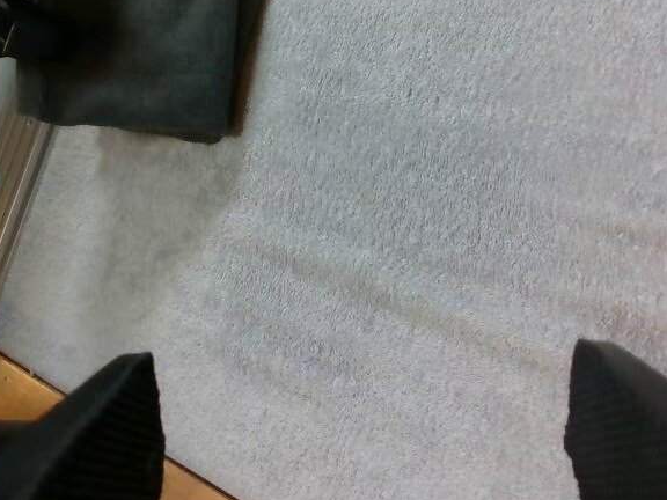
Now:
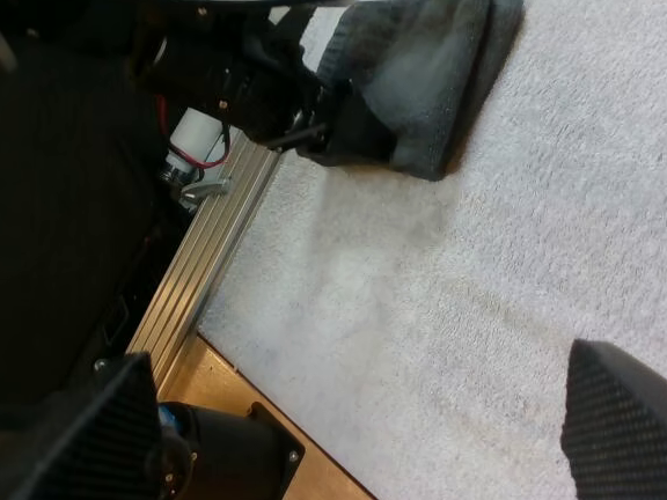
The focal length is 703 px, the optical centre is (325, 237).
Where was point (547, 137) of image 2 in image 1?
[310, 86]
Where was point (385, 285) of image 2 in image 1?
[176, 257]
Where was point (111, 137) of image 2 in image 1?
out of view
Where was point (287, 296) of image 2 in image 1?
[77, 286]
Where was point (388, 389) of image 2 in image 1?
[192, 361]
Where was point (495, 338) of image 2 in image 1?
[286, 290]
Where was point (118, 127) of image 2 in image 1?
out of view
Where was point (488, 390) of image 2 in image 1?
[285, 341]
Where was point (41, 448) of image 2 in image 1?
on the gripper
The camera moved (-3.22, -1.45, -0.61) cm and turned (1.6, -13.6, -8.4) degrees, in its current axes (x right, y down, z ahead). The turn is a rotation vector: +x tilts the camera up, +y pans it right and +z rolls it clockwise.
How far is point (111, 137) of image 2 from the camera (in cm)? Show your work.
Match in image 1: out of view, so can't triangulate
Depth by eye ≈ 120.3 cm
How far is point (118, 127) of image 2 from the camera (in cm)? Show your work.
Match in image 1: out of view, so can't triangulate
Depth by eye ≈ 120.6 cm
